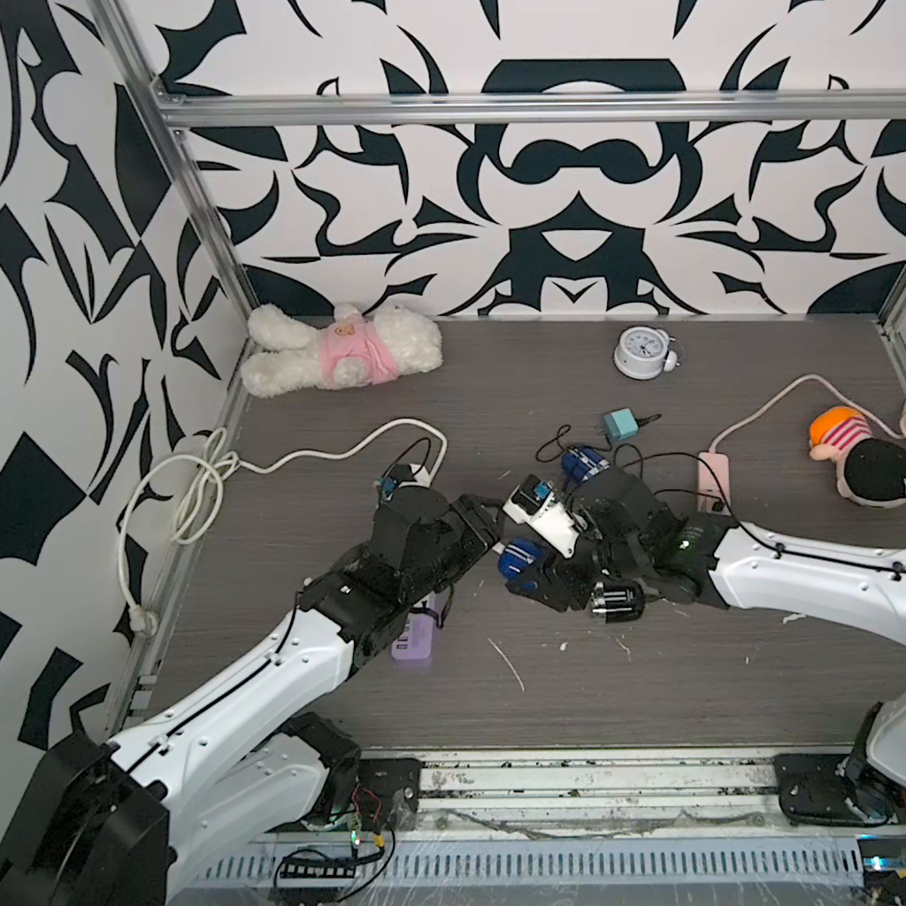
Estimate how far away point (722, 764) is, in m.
0.786
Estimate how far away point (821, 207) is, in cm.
109.6
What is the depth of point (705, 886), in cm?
70.4
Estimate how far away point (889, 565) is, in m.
0.506
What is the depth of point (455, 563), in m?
0.720
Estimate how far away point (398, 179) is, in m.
1.042
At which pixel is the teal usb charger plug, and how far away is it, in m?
(622, 423), 1.051 m
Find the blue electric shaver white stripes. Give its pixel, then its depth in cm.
(515, 557), 79.2 cm
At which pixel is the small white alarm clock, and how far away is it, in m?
(641, 351), 1.126 m
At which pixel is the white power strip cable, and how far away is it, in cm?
(141, 619), 88.9 cm
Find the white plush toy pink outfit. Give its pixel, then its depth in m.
(287, 356), 1.033 m
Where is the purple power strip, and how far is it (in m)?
(416, 641), 0.837 m
